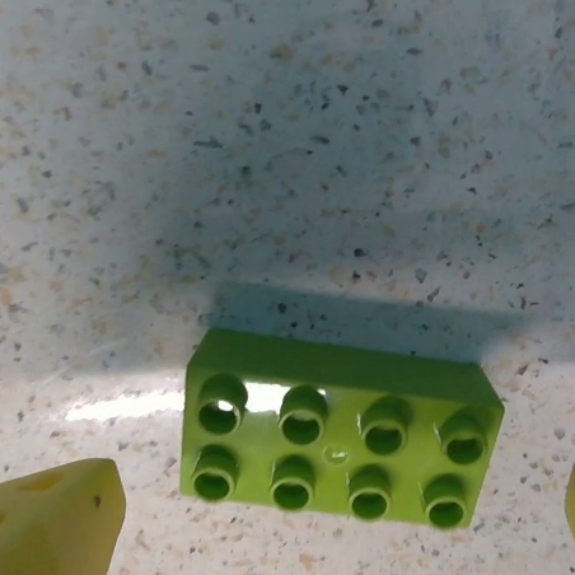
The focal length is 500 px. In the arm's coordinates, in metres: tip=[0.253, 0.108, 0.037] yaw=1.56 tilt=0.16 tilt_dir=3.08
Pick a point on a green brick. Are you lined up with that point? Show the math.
Green brick: pixel (341, 428)
Going straight down, the gripper lands at: (343, 453)
Gap right in the picture: about 0.000 m
Gap up in the picture: about 0.006 m
Picture right, in the arm's axes = (cos(yaw), sin(yaw)) = (cos(1.56), sin(1.56)) = (0.011, 1.000)
Picture up, in the arm's axes = (-sin(yaw), cos(yaw)) = (-1.000, 0.011)
Move = gap right * picture right + gap up * picture up = 0.000 * (0.011, 1.000) + 0.006 * (-1.000, 0.011) = (-0.006, 0.000) m
New position = tip + move = (0.253, 0.108) + (-0.006, 0.000) = (0.247, 0.108) m
Distance to move = sqrt((-0.006)^2 + 0.000^2) = 0.006 m
Lined up (within 0.02 m)? 0.006 < 0.02, so yes
